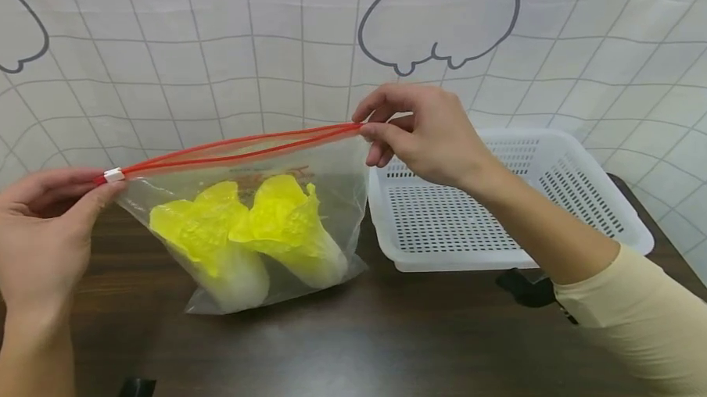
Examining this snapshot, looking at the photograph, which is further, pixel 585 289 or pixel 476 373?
pixel 476 373

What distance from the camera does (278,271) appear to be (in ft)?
1.667

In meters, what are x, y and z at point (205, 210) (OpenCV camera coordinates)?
(-0.146, 0.013, 0.375)

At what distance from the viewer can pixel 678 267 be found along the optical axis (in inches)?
24.02

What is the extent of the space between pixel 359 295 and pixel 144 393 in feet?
0.940

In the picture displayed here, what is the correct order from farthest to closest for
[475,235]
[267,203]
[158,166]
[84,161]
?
[84,161] > [475,235] > [267,203] > [158,166]

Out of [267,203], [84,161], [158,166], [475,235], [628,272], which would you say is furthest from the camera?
[84,161]

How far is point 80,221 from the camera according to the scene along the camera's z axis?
0.997ft

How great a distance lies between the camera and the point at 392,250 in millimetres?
491

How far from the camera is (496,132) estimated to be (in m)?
0.672

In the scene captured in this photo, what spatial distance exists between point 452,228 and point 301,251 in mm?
213

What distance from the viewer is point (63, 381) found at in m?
0.302

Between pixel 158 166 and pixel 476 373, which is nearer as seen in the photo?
pixel 158 166

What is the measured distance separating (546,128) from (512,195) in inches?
16.32

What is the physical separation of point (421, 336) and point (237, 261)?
0.254m

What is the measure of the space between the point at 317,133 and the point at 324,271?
193mm

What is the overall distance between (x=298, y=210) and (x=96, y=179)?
187mm

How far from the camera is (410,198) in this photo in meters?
0.555

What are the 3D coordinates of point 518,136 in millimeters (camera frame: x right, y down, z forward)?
(280, -117, 674)

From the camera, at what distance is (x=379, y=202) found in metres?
0.540

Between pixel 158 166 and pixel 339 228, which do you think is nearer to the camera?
pixel 158 166

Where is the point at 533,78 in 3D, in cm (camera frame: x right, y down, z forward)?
(26.7, -19.9, 58.8)

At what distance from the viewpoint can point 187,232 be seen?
382 mm
